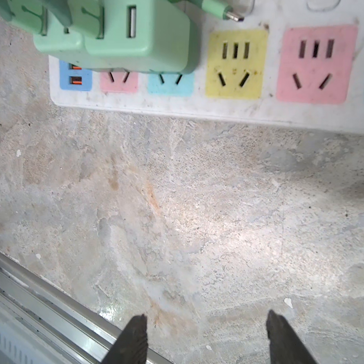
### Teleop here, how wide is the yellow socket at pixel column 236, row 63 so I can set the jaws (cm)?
3.3

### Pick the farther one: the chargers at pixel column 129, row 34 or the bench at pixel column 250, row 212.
bench

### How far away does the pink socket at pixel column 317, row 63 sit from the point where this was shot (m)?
0.131

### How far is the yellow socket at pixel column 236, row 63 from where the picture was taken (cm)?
14.8

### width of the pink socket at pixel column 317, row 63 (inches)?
1.4

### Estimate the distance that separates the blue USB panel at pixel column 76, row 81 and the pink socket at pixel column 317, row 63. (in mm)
169

